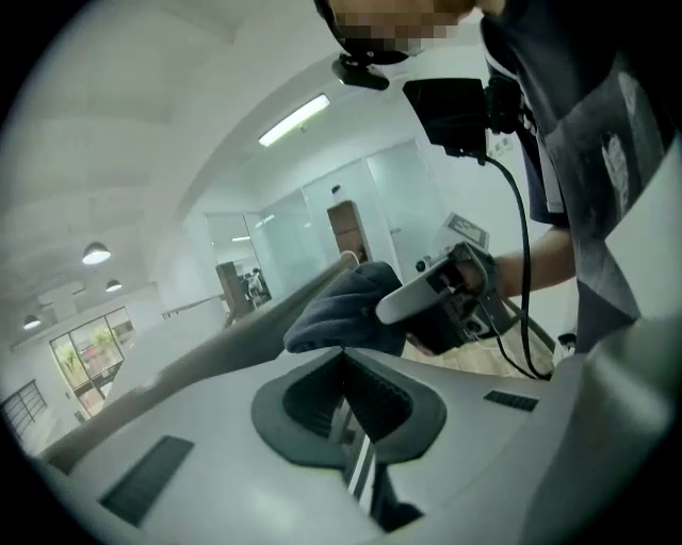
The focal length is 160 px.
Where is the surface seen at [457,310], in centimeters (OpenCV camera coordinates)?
(10.9, 3.7, 13.1)

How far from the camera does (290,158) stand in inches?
109.97

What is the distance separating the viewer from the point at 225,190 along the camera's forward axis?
2.368 metres

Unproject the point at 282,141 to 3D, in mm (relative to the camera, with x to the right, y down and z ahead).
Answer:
(-1192, -2625, 2598)

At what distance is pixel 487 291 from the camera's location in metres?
0.119

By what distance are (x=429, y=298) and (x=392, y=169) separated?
109.02 inches

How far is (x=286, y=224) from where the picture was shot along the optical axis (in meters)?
3.288

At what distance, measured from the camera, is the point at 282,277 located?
3.502 metres

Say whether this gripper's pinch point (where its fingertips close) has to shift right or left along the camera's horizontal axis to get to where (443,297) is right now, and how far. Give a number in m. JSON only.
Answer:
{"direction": "right", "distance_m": 0.081}

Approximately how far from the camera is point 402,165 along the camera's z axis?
2.160 meters

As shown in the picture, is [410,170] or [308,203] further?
[308,203]

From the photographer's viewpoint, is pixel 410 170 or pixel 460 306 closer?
pixel 460 306

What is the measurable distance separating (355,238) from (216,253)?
2.584 metres

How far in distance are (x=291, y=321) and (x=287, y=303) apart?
0.030 meters

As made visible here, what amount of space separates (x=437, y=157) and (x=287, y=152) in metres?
2.787

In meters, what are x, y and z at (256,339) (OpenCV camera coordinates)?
(-0.116, 0.091, 0.192)

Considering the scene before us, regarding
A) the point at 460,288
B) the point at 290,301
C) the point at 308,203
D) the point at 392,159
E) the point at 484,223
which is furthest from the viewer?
the point at 308,203

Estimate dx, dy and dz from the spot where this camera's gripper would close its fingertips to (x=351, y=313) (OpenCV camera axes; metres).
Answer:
(0.000, -0.017, 0.027)

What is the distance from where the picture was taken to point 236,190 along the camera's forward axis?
2570mm

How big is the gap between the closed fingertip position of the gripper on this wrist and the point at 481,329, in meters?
0.129

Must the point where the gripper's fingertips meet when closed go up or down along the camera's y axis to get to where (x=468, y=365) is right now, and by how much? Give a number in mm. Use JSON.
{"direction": "down", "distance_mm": 668}

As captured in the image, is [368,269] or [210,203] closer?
[368,269]

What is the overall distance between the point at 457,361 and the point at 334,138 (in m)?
3.541

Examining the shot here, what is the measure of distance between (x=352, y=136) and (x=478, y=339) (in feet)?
10.531

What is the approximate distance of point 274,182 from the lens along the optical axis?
3108 mm

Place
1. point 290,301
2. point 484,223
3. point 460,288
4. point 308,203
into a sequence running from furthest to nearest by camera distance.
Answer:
point 308,203
point 484,223
point 290,301
point 460,288

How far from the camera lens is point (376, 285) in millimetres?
148
